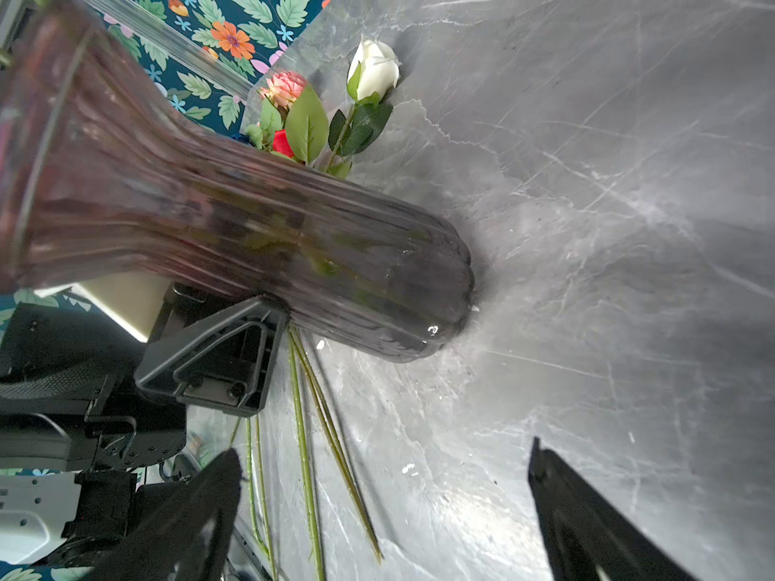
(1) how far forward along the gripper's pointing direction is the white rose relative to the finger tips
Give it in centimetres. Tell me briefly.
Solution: 30.9cm along the approach axis.
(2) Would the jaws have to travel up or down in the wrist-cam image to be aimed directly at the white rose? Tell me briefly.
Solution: In the picture, up.
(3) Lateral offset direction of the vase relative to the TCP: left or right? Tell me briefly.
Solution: Looks like left.
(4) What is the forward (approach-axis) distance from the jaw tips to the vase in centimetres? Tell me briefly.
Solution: Around 7.3cm to go.
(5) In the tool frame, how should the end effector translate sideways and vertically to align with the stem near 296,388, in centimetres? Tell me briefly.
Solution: The gripper should go 8.5cm left and 15.2cm down.
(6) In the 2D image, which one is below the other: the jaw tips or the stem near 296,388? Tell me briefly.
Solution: The jaw tips appear below the stem near 296,388 in the 2D image.
